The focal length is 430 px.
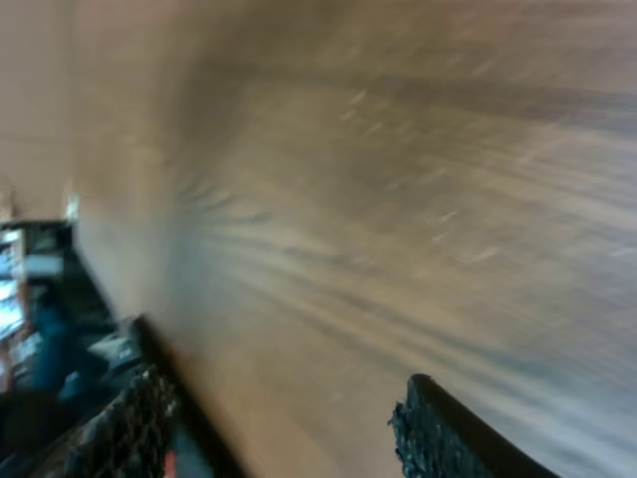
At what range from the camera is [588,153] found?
140 millimetres

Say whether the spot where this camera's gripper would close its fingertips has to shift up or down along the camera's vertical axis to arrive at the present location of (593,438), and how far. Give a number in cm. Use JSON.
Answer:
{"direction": "down", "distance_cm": 3.1}

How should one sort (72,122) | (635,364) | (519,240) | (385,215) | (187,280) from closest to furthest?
1. (635,364)
2. (519,240)
3. (385,215)
4. (187,280)
5. (72,122)

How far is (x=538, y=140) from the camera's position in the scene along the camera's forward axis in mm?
151

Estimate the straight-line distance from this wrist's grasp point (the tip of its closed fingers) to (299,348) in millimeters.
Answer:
176

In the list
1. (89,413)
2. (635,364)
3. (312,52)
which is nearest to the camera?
(635,364)

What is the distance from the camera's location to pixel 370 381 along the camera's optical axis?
0.22m

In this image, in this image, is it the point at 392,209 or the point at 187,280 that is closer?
the point at 392,209

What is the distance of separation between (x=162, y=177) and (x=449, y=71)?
32.1 centimetres

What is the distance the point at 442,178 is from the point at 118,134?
0.47 metres

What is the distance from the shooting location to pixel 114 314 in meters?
0.62

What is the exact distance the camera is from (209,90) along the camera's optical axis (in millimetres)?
329

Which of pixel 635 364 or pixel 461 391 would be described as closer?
pixel 635 364

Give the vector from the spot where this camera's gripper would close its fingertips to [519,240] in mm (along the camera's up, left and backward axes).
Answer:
(34, -78, -64)

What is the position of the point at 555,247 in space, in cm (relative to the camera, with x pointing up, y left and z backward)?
(-0.3, -8.0, -15.0)

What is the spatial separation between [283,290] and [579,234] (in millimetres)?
173

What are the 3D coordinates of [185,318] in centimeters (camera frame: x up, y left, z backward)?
(-7.5, 12.8, -40.5)

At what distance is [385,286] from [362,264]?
0.02m

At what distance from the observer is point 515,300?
0.533ft

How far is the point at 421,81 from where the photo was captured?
184 mm

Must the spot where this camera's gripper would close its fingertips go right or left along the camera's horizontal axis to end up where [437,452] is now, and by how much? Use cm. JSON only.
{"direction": "right", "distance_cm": 2.7}

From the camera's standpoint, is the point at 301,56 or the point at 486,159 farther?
the point at 301,56

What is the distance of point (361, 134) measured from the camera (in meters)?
0.21

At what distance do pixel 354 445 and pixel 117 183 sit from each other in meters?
0.46

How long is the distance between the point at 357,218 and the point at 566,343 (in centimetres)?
10.5

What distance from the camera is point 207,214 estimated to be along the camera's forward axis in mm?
349

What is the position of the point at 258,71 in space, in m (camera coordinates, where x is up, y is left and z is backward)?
(0.109, 0.039, -0.276)
